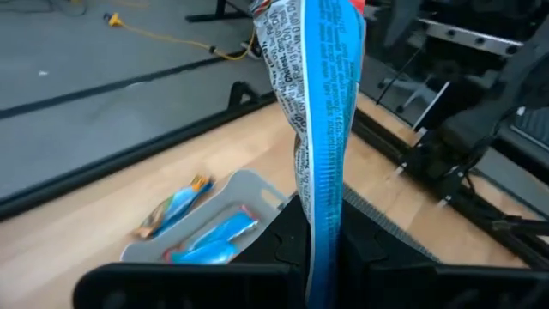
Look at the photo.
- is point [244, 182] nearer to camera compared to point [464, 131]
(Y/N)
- Y
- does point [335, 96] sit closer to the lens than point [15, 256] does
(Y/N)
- Y
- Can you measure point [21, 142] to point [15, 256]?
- 1365 millimeters
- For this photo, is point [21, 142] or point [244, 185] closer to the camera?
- Point [244, 185]
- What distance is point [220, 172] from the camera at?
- 450 millimeters
